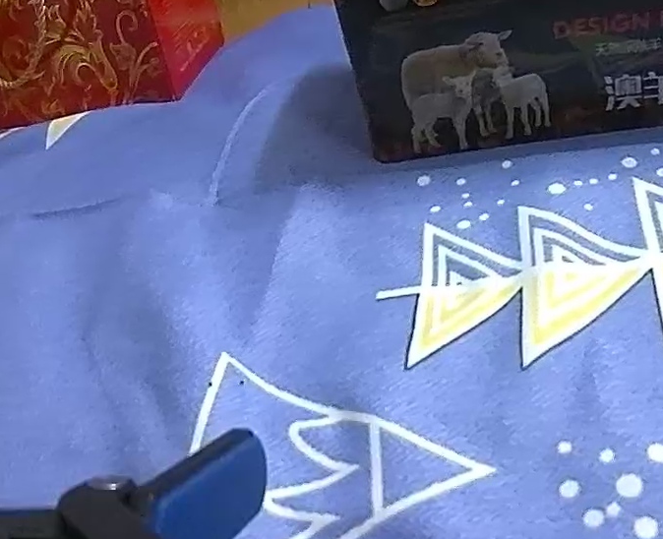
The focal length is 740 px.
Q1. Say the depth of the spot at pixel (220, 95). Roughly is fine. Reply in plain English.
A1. It's roughly 41 centimetres from the lens.

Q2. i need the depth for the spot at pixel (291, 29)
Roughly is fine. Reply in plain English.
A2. The spot at pixel (291, 29) sits about 46 centimetres away.

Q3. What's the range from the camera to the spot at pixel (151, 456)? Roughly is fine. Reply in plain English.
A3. Close to 22 centimetres.

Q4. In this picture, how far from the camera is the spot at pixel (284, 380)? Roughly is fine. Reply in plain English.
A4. I'd say 23 centimetres.

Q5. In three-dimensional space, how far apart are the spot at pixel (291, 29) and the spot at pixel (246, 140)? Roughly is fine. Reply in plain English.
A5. Looks like 14 centimetres.

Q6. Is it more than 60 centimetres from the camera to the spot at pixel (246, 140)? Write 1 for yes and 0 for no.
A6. 0

